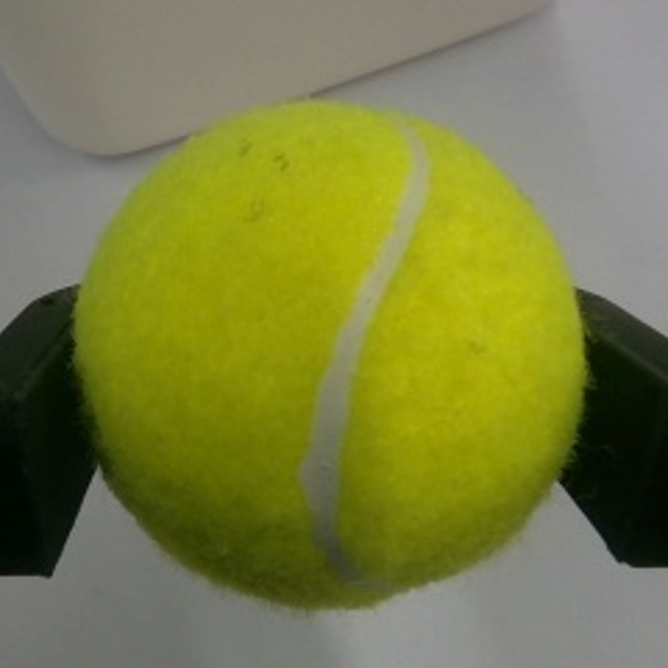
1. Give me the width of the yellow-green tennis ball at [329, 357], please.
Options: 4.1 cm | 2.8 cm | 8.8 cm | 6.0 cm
6.0 cm
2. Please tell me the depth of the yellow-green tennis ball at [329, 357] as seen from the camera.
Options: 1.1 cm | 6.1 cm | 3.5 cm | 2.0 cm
6.1 cm
